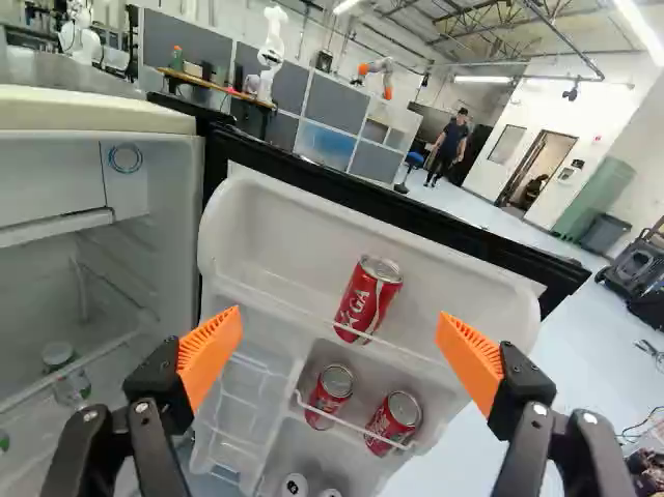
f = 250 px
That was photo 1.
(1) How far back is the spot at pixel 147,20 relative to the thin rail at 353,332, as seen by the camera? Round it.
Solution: 6 feet.
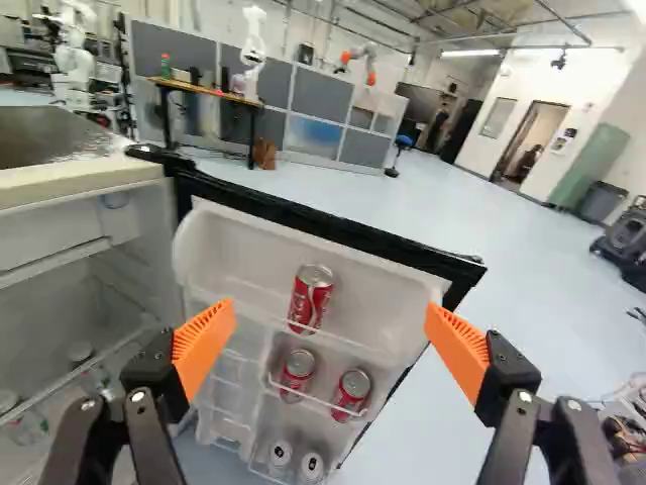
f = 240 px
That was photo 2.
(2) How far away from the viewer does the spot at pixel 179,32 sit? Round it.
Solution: 8 feet.
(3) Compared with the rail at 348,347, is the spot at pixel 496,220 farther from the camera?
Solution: Yes.
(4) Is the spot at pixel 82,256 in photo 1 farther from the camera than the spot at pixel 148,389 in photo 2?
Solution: Yes.
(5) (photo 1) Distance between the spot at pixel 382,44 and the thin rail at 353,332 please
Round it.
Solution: 30 feet.
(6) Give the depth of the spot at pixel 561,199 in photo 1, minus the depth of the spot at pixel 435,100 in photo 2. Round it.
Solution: -6 feet.
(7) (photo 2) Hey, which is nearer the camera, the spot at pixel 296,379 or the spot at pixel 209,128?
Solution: The spot at pixel 296,379.
